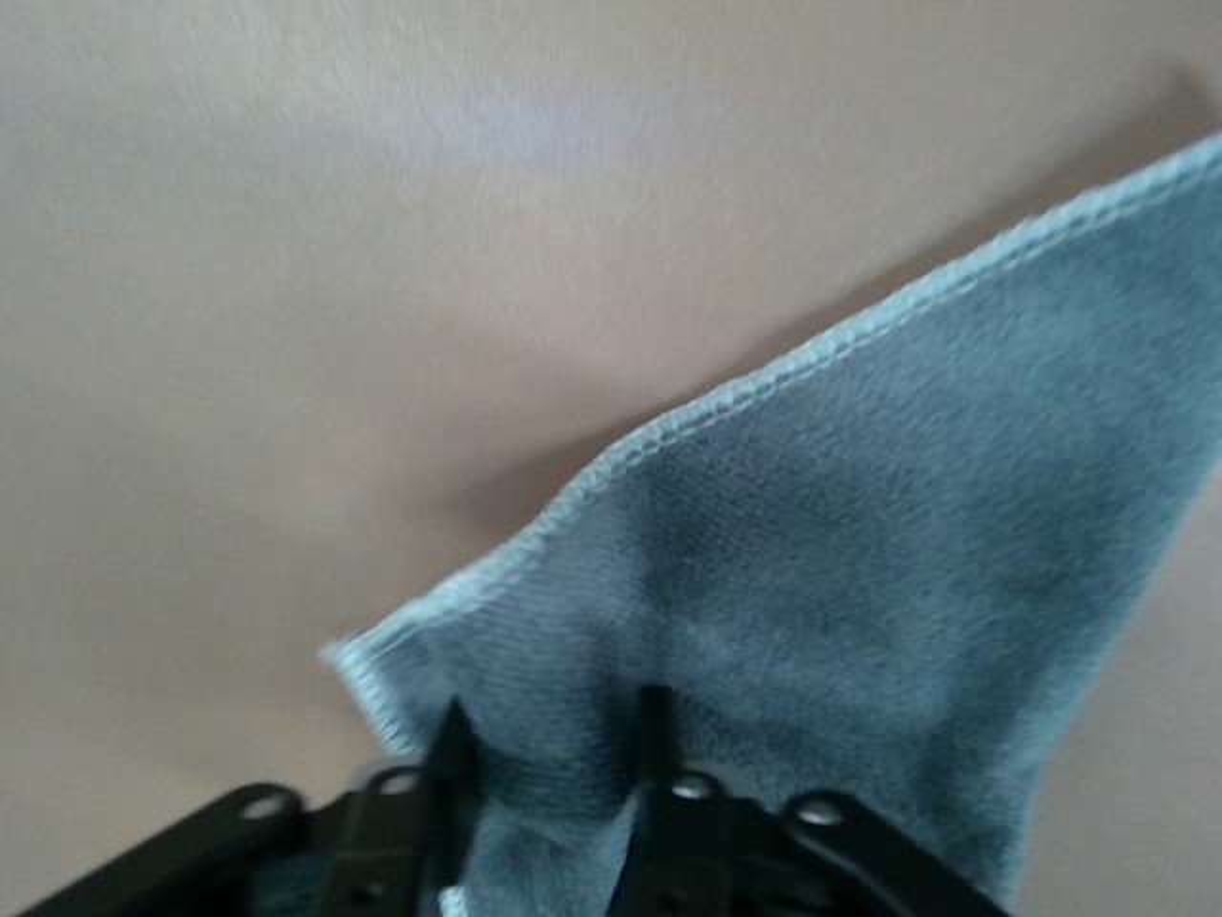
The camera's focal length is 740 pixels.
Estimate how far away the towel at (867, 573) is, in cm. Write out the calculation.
True size: about 11.4 cm
Edge pixels: (760, 370), (1021, 861)
Size in pixels = sqrt((1021 - 760)^2 + (861 - 370)^2) = 556 px
Distance from the camera = focal length * true size / size in pixels = 740 * 11.4 / 556 = 15.2 cm
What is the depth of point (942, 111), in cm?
13.1
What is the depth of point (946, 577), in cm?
13.9
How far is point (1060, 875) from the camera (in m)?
0.166
